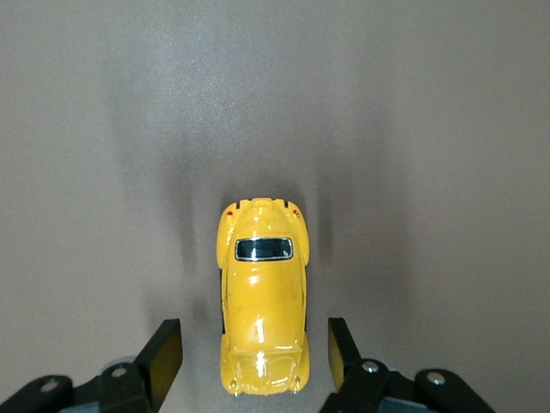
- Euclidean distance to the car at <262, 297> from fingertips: 0.7 inches
